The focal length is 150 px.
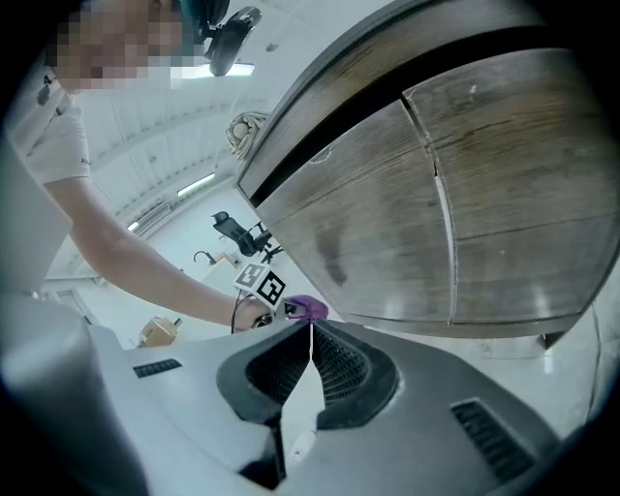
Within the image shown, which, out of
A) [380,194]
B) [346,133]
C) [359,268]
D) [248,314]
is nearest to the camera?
[346,133]

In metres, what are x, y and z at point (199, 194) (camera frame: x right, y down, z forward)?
(-3.471, -1.606, 3.787)

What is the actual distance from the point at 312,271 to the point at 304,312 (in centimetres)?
11.6

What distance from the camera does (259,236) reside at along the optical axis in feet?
6.75

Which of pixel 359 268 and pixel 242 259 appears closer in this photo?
pixel 359 268

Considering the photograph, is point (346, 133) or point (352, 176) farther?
point (352, 176)

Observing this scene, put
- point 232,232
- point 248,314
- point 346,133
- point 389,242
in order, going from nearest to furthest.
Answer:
point 346,133 < point 389,242 < point 248,314 < point 232,232

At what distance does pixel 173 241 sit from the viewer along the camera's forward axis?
11.091ft

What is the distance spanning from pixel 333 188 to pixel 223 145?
14.510 feet

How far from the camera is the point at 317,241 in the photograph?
1.053 feet

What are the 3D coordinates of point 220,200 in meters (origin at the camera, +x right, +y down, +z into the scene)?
(-3.038, -1.542, 4.376)

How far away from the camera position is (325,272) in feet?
1.25

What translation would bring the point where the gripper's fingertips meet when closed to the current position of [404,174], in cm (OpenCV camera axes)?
(12.1, -13.9, 4.4)

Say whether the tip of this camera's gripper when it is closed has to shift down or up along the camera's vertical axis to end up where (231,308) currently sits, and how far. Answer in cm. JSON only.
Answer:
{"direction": "down", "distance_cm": 6.6}

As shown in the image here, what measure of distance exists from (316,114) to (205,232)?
5.08 meters

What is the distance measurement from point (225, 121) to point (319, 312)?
3.84 meters

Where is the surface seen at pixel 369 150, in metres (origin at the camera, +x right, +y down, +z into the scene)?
(0.072, -0.117, 0.154)

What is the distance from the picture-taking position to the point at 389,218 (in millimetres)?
197

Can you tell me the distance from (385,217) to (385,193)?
0.124 ft

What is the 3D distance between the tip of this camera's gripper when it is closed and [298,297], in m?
0.28

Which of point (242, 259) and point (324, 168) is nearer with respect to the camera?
point (324, 168)

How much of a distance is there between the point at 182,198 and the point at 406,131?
5422mm

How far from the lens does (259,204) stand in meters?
0.35

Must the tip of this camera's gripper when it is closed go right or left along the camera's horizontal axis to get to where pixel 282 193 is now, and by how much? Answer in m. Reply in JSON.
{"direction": "left", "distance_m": 0.050}

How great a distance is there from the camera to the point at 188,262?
11.756 feet

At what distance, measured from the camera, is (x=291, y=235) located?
1.183ft

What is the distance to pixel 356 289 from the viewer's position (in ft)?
1.17
